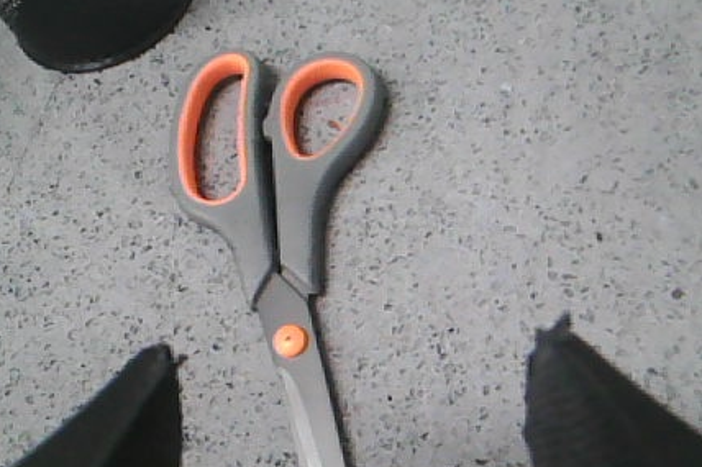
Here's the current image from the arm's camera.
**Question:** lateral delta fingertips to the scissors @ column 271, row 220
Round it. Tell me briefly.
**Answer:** Around 3 centimeters to the left.

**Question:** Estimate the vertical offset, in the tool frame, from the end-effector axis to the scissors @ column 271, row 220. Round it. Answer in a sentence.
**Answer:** The gripper should go 3 centimeters down.

